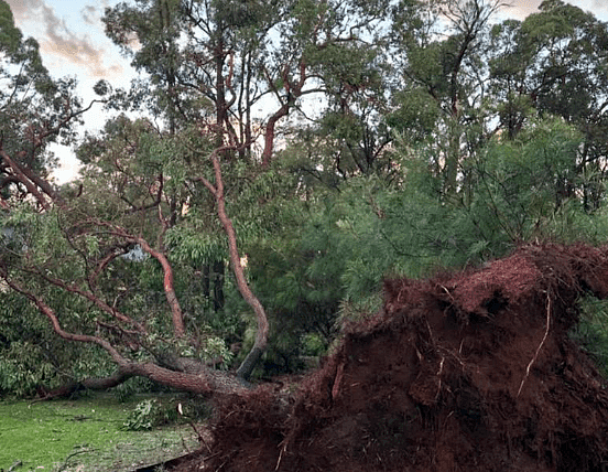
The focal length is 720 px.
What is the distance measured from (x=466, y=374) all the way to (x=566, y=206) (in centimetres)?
370

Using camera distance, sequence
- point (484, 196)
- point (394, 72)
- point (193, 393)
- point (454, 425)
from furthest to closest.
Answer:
point (394, 72), point (193, 393), point (484, 196), point (454, 425)

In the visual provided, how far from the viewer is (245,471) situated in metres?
4.19

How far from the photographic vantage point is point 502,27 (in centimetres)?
1995

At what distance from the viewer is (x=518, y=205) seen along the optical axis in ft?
24.0

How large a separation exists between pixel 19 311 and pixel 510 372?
349 inches

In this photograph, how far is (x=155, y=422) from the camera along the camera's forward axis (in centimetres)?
914

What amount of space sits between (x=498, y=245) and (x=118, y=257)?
303 inches

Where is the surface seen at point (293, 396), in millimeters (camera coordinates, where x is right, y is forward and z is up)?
(-63, 4244, -956)

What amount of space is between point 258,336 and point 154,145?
217 inches

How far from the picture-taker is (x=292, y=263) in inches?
517

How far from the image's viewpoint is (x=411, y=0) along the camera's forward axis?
18159 mm

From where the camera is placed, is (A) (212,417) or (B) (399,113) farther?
(B) (399,113)

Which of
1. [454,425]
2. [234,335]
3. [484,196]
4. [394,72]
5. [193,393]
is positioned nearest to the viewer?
[454,425]

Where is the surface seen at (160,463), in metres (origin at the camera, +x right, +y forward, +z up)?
(-1.39, 6.81, -2.19)

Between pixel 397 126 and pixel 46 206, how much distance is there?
24.1 ft

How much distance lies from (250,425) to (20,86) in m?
16.9

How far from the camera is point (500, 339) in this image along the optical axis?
13.0 ft

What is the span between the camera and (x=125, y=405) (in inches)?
426

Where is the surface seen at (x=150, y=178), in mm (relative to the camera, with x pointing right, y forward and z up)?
(-3155, 14657, 1186)

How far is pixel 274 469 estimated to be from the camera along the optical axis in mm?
4152

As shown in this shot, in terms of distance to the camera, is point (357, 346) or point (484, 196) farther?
point (484, 196)

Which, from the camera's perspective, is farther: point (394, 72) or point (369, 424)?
point (394, 72)
